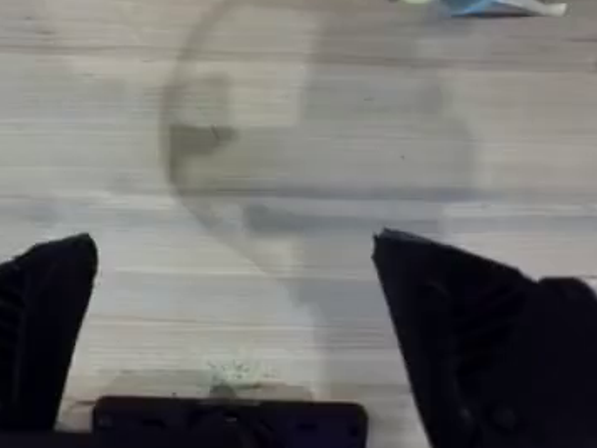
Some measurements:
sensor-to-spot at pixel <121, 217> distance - 405 mm.
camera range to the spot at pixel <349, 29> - 386 mm.
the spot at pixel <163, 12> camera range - 370 mm.
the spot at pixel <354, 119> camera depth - 404 mm.
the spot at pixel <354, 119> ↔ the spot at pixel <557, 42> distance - 135 mm.
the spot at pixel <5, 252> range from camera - 404 mm.
